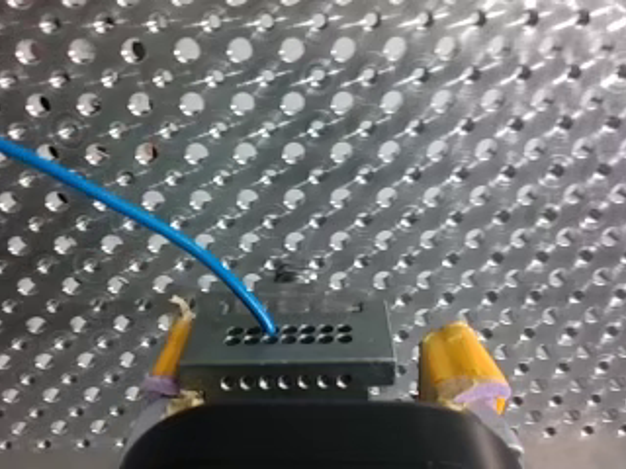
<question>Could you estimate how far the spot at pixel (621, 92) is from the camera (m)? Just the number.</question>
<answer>0.239</answer>
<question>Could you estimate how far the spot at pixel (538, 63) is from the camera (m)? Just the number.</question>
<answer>0.234</answer>
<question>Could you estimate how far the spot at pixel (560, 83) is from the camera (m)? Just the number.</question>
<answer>0.237</answer>
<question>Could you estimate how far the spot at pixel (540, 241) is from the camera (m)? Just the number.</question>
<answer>0.264</answer>
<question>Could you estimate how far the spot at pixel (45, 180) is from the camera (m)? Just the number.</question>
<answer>0.248</answer>
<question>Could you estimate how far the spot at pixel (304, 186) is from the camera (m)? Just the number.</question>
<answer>0.252</answer>
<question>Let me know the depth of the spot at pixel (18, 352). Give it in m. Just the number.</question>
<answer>0.280</answer>
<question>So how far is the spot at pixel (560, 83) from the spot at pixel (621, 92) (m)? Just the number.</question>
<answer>0.026</answer>
